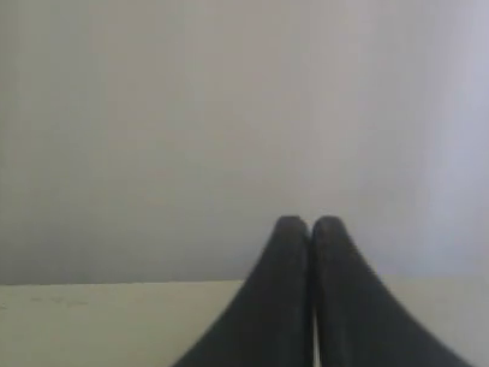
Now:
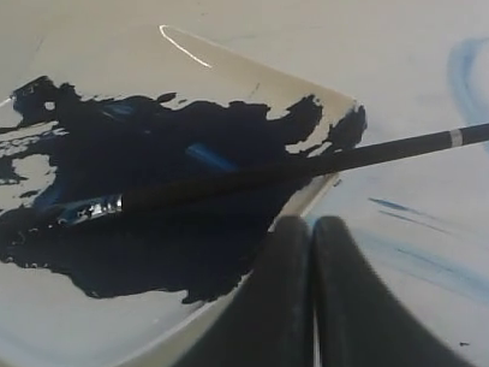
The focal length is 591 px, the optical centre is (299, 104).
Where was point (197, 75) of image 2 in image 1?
out of view
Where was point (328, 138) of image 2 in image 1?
out of view
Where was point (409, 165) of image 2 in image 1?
out of view
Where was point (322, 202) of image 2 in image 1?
out of view
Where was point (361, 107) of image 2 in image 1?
out of view
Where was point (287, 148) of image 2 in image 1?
out of view
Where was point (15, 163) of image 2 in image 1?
out of view
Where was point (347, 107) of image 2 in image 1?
out of view
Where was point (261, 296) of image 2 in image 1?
on the gripper
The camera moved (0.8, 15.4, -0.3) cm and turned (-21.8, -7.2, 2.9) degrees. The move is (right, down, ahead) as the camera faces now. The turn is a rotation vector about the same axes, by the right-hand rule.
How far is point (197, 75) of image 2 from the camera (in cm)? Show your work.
Same point in image 1: out of view, so can't triangulate
Depth ≈ 45.2 cm
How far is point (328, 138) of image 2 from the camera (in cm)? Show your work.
Same point in image 1: out of view, so can't triangulate
Depth ≈ 36.3 cm
